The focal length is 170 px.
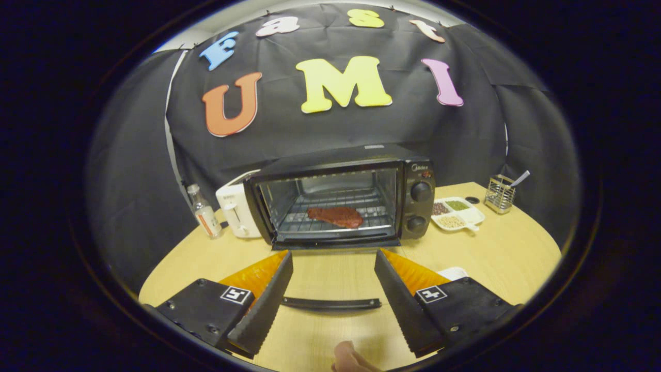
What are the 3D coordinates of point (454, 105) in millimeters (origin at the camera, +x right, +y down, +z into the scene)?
(543, -432, 511)

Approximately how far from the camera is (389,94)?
0.530 m

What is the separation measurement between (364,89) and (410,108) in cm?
20.0

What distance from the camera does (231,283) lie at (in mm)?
74

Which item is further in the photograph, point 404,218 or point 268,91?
point 268,91

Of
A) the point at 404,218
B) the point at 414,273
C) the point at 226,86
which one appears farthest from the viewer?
the point at 226,86

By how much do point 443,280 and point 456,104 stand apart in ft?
2.707

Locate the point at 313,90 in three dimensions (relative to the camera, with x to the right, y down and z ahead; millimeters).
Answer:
(-82, -430, 525)

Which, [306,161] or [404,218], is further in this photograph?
[306,161]

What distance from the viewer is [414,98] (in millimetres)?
523

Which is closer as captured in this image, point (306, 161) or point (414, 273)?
point (414, 273)

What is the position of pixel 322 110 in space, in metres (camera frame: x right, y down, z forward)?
(-0.048, -0.331, 0.557)

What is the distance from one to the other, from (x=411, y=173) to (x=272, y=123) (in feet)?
1.787

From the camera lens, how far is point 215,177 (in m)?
0.614

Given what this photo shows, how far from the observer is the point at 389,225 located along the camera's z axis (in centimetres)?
32.2

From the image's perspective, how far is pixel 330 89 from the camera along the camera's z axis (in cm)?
52.7

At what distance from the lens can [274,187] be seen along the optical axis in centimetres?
34.6

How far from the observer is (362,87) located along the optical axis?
52.2 centimetres

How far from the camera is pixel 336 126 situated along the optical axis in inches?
22.79

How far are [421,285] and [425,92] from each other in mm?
759

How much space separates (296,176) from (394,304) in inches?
9.47

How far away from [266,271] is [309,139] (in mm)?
566

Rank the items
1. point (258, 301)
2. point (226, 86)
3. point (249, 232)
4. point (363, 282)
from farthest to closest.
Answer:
point (226, 86) > point (249, 232) > point (363, 282) > point (258, 301)
